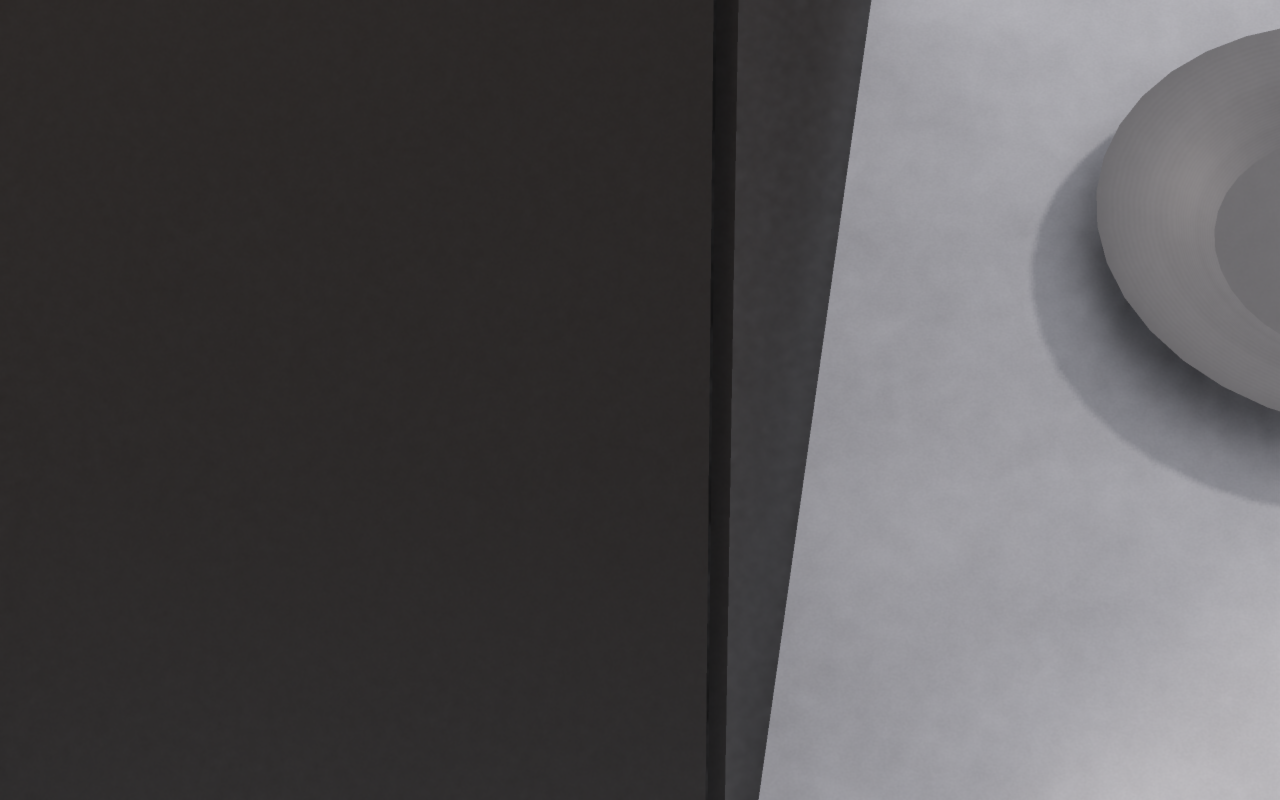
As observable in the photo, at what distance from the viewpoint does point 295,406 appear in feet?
2.364

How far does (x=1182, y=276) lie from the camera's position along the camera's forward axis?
1024mm

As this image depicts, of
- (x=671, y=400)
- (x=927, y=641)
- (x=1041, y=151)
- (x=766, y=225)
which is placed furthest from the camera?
(x=1041, y=151)

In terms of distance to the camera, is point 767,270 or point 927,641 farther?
point 927,641

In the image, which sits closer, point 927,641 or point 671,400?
point 671,400

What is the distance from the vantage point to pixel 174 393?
0.723 meters

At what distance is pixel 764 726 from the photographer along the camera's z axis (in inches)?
36.53

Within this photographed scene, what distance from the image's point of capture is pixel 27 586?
0.775m

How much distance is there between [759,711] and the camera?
900mm

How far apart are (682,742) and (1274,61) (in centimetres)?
36.3

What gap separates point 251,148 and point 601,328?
0.229 feet

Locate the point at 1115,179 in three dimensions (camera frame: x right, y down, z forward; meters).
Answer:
(0.124, -0.058, 1.041)

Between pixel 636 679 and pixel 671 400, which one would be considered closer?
pixel 671 400

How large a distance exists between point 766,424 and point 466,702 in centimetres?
8.8

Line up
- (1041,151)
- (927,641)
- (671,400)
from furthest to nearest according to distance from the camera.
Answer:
(1041,151), (927,641), (671,400)

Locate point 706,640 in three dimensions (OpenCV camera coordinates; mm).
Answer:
(13, 46, 758)

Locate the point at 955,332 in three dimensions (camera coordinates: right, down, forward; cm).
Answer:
(8.1, -1.7, 102.6)

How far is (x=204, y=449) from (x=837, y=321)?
0.324 meters

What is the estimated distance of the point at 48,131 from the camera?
673 mm

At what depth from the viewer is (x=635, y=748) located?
78.9 cm

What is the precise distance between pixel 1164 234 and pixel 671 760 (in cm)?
29.8

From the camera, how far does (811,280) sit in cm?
93.7

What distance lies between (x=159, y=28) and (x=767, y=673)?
1.031 feet
